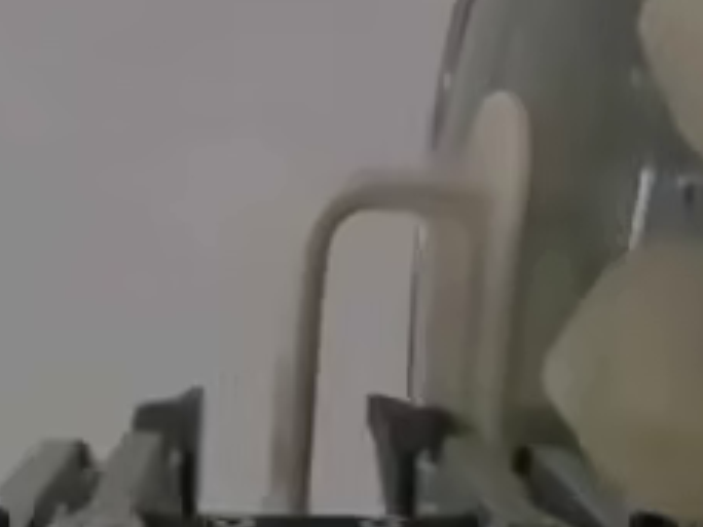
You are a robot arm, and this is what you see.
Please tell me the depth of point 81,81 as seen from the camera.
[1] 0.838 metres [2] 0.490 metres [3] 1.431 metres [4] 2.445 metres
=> 2
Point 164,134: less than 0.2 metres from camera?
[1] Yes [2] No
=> 2
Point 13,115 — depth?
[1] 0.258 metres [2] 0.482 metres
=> 2
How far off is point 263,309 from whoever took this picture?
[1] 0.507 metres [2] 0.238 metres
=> 1
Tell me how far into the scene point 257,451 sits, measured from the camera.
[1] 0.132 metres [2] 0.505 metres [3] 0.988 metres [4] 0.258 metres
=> 2
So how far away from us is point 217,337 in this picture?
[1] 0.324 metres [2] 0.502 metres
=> 2
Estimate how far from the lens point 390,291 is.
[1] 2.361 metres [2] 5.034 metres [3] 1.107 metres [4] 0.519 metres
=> 4
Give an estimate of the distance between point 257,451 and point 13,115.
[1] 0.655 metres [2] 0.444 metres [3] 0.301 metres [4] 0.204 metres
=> 4
